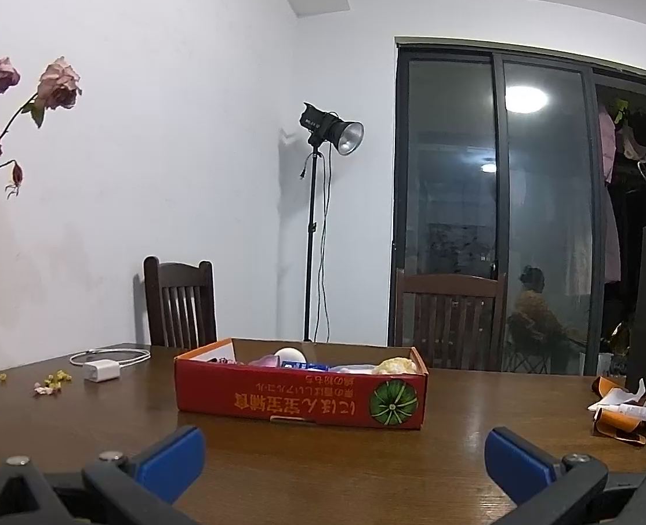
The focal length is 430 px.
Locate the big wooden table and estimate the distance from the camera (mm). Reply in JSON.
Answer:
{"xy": [322, 467], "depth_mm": 381}

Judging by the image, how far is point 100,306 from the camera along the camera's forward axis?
0.994 m

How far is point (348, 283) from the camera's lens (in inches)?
88.64

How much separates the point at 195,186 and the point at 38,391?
1.032 meters

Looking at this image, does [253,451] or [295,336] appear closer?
[253,451]

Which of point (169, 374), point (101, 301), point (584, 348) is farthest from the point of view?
point (584, 348)

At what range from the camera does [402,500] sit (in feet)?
1.022

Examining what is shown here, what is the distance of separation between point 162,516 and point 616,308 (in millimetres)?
3211

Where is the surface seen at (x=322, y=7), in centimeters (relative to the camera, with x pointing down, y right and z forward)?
(-159.9, -2.6, 234.5)

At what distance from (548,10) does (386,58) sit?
1.107 metres

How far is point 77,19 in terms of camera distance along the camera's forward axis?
80.4 centimetres

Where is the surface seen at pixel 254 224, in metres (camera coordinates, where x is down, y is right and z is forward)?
(-0.182, -0.324, 2.017)

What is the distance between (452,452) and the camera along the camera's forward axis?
419 millimetres

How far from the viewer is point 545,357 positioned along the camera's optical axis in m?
2.145

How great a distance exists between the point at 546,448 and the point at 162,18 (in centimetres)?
146.6

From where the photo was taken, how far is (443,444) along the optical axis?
0.444m

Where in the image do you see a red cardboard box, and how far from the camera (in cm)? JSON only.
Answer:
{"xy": [301, 394], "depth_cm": 50.9}

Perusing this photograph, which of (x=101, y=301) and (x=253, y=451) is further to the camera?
(x=101, y=301)

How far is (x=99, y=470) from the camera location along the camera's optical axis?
7.4 centimetres
